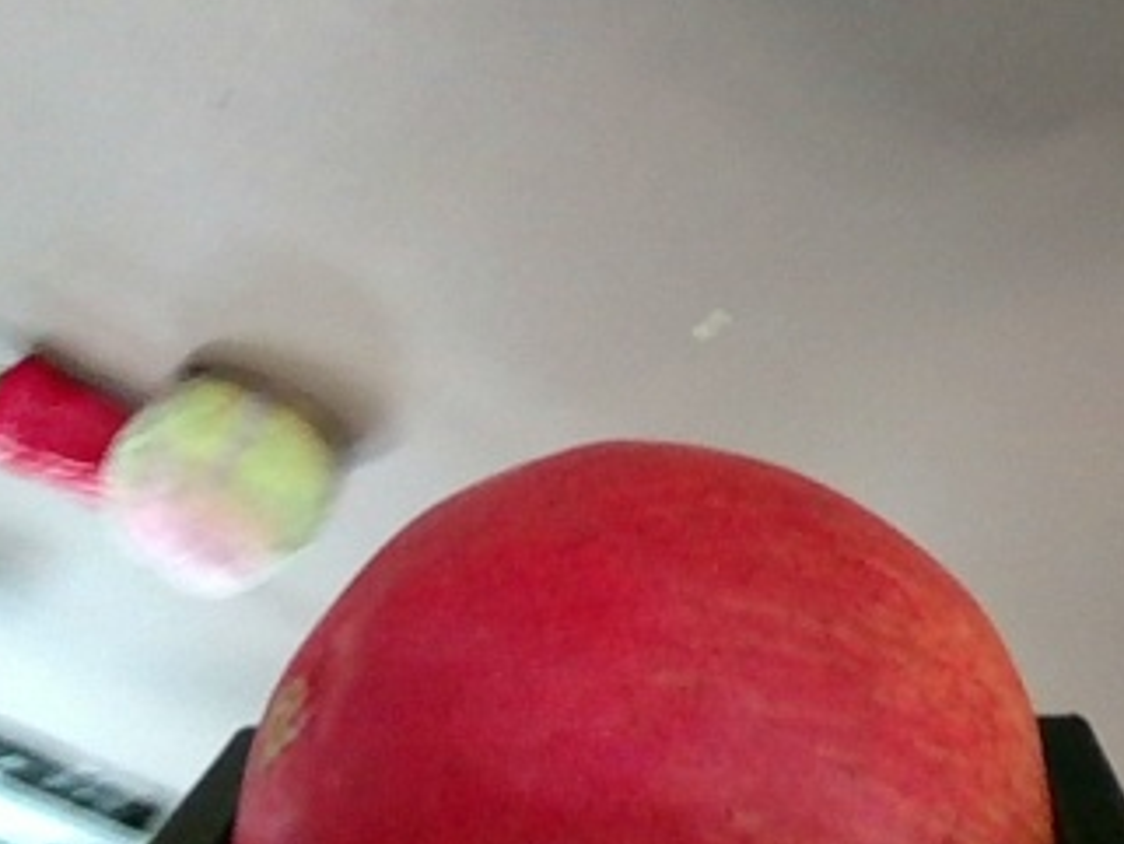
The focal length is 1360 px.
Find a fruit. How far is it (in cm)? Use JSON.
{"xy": [649, 786], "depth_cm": 10.7}
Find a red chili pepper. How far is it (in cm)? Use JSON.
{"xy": [40, 425], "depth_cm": 52.5}
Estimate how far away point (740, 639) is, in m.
0.115
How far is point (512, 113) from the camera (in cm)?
32.1
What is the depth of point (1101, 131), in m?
0.269
